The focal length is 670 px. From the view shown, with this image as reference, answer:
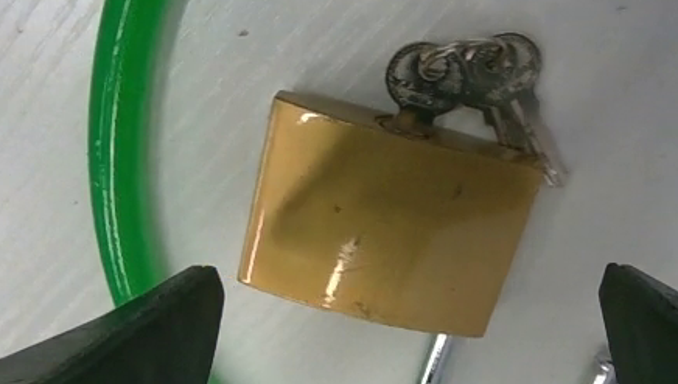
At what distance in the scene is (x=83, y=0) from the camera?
0.542 feet

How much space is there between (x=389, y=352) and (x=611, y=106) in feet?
0.30

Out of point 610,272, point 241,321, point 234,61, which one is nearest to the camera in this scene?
point 610,272

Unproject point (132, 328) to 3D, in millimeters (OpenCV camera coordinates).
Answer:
(-31, 21, 108)

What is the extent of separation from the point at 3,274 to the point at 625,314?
0.16 metres

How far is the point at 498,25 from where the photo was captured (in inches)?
6.17

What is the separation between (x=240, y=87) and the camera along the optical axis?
169mm

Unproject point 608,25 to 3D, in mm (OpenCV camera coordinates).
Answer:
(64, -40, 154)

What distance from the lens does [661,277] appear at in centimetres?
17.6

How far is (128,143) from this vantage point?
173 mm

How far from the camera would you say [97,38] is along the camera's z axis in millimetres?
163

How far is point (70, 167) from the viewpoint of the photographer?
181 millimetres

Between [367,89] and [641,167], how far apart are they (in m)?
0.07

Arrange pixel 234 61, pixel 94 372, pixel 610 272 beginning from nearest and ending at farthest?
1. pixel 94 372
2. pixel 610 272
3. pixel 234 61

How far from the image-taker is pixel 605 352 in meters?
0.19

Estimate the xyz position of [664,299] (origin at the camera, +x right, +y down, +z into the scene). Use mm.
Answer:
(57, 19, 112)

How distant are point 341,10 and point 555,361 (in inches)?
4.52

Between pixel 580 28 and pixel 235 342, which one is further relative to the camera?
pixel 235 342

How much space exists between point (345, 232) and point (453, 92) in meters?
0.04

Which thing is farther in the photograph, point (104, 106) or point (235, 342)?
point (235, 342)

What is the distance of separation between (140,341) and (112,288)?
81 millimetres

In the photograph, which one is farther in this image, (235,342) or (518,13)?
(235,342)

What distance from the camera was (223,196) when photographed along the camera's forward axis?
0.591 ft
